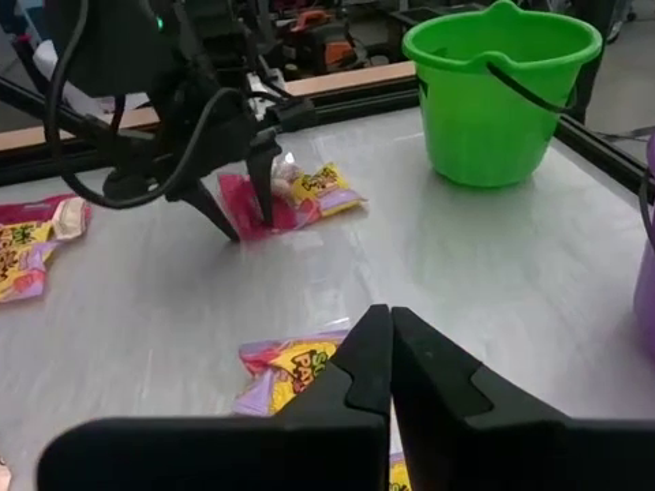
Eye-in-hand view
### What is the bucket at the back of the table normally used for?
It is normally used for holding or carrying things.

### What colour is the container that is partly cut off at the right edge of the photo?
The container at the right edge is purple.

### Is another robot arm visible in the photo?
Yes, at the upper left.

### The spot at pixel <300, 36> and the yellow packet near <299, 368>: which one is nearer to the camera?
The yellow packet near <299, 368>

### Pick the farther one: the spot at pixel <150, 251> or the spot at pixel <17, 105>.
The spot at pixel <17, 105>

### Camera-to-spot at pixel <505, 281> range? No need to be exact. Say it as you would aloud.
Thirty-four centimetres

